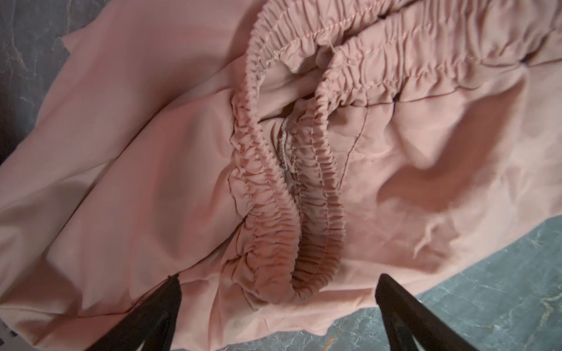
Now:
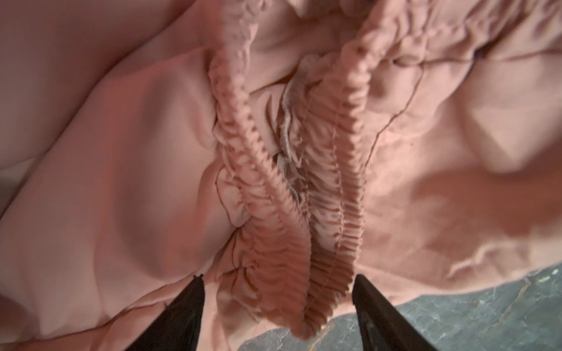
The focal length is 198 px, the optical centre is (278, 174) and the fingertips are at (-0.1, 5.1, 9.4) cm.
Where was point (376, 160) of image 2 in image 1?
[349, 173]
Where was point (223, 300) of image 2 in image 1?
[225, 285]
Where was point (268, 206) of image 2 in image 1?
[267, 191]
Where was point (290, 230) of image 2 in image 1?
[284, 213]
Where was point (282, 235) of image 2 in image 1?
[278, 218]
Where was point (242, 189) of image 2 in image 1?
[248, 182]
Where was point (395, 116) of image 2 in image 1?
[356, 138]
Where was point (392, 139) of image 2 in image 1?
[359, 158]
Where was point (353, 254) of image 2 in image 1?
[339, 244]
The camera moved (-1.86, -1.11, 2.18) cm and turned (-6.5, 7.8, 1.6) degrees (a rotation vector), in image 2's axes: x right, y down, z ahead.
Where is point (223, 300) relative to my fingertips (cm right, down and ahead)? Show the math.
Same point in image 1: (225, 285)
Lens distortion: small
Corrected for the turn = (225, 285) rotated by (6.5, -7.8, -1.6) degrees = (202, 263)
Parallax in y = 263 - 300 = -37 px
Pixels from centre = 263 - 174 = 89 px
Depth = (focal length × move down - pixels from centre × move ahead) / parallax = (198 × (-1.11) - 89 × 2.18) / (-37) = (-219.78 - 194.02) / (-37) = -413.8 / (-37) = 11.2 cm
Right of the camera ≈ -3.1 cm
Down from the camera ≈ 6.7 cm
Offset = (right, down, depth) - fingertips = (-3.1, 6.7, 11.2) - (-0.1, 5.1, 9.4) = (-3.0, 1.6, 1.8) cm
Between the fingers? no
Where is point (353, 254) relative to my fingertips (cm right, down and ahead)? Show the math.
Same point in image 1: (339, 244)
Lens distortion: small
Corrected for the turn = (339, 244) rotated by (6.5, -7.8, -1.6) degrees = (311, 217)
Parallax in x = 311 - 353 = -42 px
Pixels from centre = 311 - 278 = 33 px
Depth = (focal length × move right - pixels from centre × move ahead) / parallax = (198 × (-1.86) - 33 × 2.18) / (-42) = (-368.28 - 71.94) / (-42) = -440.22 / (-42) = 10.5 cm
Right of the camera ≈ 4.0 cm
Down from the camera ≈ 4.0 cm
Offset = (right, down, depth) - fingertips = (4.0, 4.0, 10.5) - (-0.1, 5.1, 9.4) = (4.1, -1.1, 1.1) cm
Between the fingers? maybe
